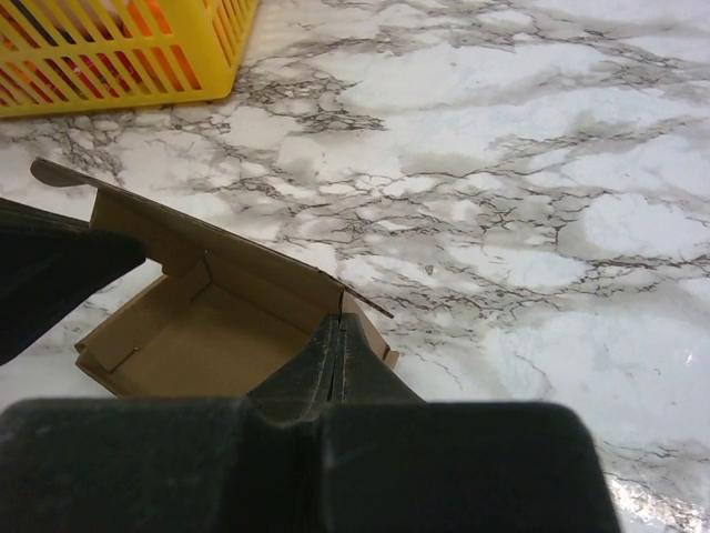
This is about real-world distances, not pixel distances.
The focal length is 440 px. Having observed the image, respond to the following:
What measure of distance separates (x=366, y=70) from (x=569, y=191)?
18.4 centimetres

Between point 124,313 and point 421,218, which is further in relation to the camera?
point 421,218

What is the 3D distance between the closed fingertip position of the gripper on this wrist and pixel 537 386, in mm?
121

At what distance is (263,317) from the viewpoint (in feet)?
0.856

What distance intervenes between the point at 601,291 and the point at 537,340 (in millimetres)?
46

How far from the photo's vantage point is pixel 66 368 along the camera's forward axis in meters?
0.260

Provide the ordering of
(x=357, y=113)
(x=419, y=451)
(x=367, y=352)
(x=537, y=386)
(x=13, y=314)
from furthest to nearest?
(x=357, y=113)
(x=537, y=386)
(x=13, y=314)
(x=367, y=352)
(x=419, y=451)

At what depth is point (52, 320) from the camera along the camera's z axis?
0.179m

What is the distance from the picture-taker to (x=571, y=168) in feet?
0.893

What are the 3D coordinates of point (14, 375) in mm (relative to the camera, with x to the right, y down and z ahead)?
(-210, 65, 263)

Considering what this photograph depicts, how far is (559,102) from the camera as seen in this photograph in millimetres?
299

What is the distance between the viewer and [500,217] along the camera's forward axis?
10.37 inches

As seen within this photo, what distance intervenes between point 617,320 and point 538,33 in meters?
0.239

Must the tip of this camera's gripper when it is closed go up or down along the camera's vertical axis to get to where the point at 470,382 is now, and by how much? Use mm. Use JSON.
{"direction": "down", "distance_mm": 38}

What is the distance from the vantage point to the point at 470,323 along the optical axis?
0.234 meters

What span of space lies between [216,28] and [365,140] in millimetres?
137

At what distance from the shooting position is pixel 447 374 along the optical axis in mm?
224

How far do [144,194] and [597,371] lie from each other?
313 millimetres

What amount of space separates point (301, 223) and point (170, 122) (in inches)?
6.41

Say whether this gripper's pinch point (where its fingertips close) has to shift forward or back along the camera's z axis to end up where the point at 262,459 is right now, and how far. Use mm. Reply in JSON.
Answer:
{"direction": "back", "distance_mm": 103}

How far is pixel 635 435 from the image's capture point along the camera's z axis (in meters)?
0.197

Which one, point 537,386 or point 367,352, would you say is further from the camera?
point 537,386

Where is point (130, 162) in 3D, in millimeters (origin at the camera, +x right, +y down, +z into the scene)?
(-178, -83, 338)

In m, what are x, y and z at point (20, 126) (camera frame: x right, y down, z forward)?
(-0.300, -0.127, 0.383)

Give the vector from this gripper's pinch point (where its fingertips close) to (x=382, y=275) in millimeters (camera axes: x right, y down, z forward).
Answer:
(20, -15, 108)

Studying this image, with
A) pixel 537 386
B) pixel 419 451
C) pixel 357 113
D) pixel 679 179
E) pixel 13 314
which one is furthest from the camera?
pixel 357 113
